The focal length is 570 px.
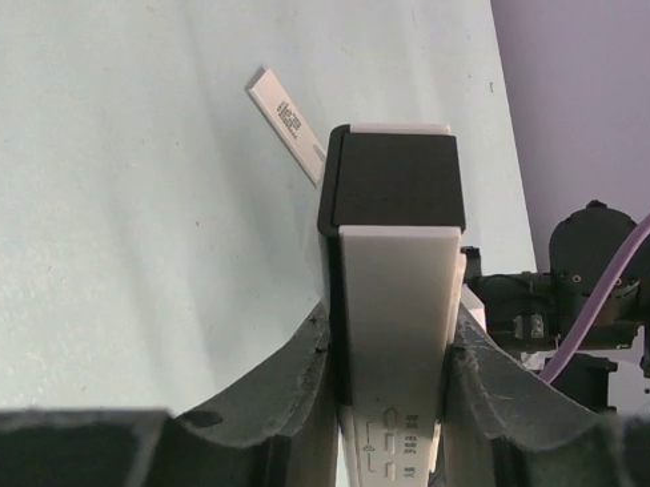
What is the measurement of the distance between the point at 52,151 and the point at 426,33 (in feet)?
1.47

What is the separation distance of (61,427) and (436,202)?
6.4 centimetres

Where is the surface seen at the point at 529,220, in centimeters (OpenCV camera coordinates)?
(32.8, -3.7, 88.3)

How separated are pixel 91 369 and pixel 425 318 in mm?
256

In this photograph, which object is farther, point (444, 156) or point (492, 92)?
point (492, 92)

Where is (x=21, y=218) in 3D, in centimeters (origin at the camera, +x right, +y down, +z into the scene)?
(-14.1, -1.2, 29.1)

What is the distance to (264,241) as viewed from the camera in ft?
1.35

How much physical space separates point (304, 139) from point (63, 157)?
0.18 meters

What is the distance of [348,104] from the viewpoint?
1.646 feet

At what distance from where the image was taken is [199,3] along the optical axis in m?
0.38

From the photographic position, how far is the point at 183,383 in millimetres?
351

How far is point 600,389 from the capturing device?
54.5cm

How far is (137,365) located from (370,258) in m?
0.27

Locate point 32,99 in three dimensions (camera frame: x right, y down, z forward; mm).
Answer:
(-141, -71, 299)

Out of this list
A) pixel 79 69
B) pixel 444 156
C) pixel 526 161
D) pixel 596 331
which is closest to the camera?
pixel 444 156

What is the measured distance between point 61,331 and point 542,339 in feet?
0.95

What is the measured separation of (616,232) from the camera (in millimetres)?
314

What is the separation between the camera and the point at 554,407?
74 mm

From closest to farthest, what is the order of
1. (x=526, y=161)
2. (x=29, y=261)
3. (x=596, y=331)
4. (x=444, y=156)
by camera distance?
1. (x=444, y=156)
2. (x=29, y=261)
3. (x=596, y=331)
4. (x=526, y=161)

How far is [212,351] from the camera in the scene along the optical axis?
0.37 metres

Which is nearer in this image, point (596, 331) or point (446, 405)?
point (446, 405)

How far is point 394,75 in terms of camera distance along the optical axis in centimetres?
56.8

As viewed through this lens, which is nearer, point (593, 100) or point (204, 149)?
point (204, 149)
